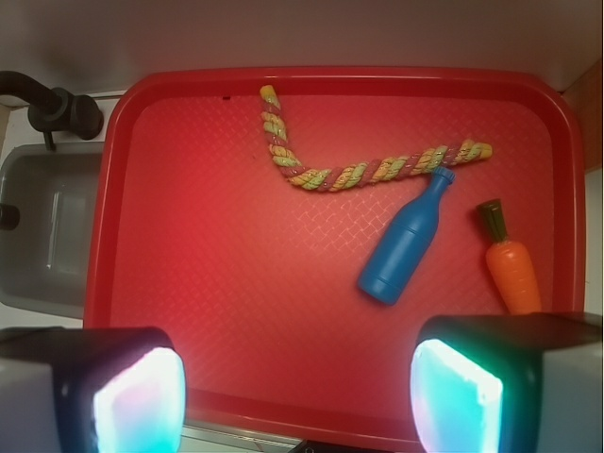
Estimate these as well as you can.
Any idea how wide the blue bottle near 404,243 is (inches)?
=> 1.3 in
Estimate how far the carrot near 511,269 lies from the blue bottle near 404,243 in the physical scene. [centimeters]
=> 7.8 cm
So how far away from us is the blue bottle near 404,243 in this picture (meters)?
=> 0.220 m
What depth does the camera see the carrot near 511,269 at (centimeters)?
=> 21.1 cm
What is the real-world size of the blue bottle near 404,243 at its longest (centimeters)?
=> 10.9 cm
